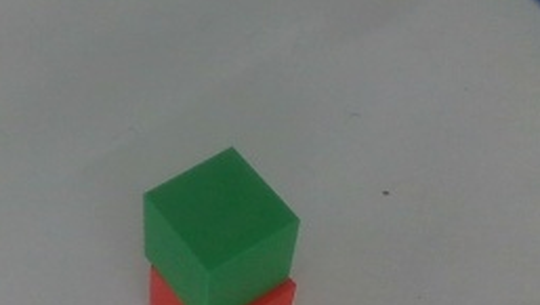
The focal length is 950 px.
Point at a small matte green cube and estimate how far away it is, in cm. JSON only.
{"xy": [219, 224], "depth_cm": 40.5}
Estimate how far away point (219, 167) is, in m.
0.42
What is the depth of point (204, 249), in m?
0.40
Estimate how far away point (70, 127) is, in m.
0.59
